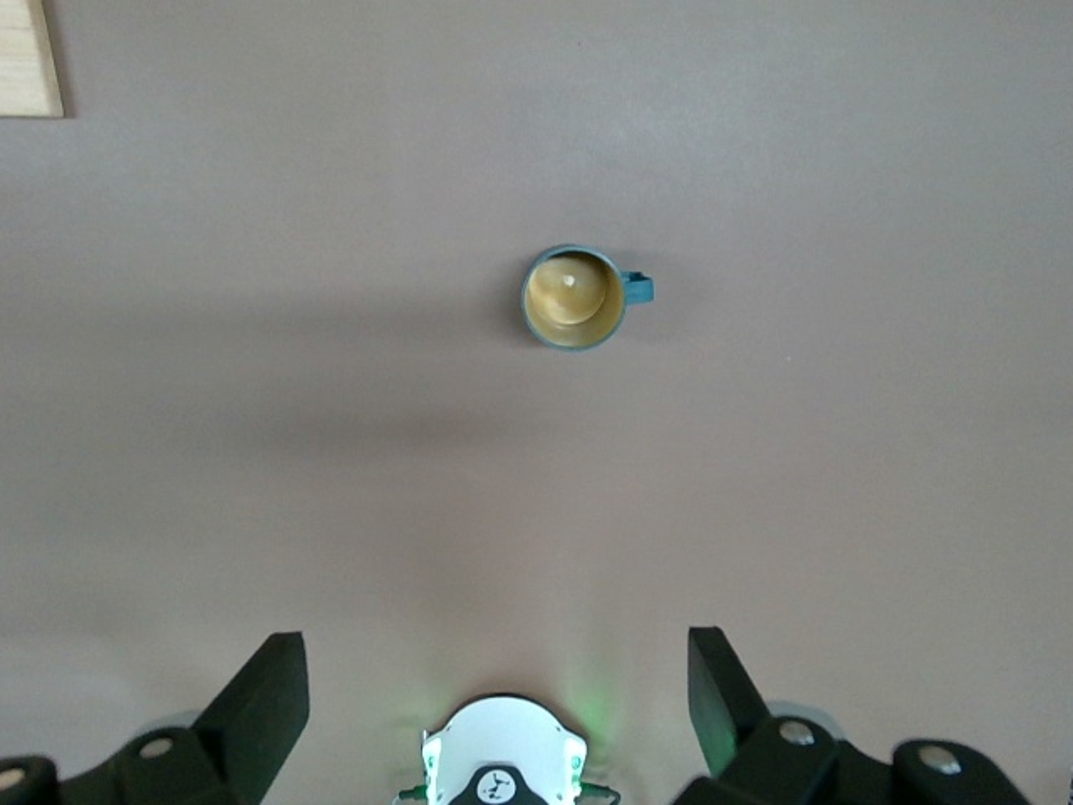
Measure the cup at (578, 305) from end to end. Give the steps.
Real span ≈ 8.9 cm
Edge pixels: (557, 348), (605, 255)
Span in the image = sqrt((605 - 557)^2 + (348 - 255)^2) = 105 px
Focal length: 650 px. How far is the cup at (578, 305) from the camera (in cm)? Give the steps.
Depth = focal length * real span / span in the image = 650 * 8.9 / 105 = 55.1 cm
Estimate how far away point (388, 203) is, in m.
0.572
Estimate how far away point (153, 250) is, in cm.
58.4
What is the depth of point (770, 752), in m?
0.100
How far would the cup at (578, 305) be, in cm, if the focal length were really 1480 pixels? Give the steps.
Depth = focal length * real span / span in the image = 1480 * 8.9 / 105 = 125.4 cm
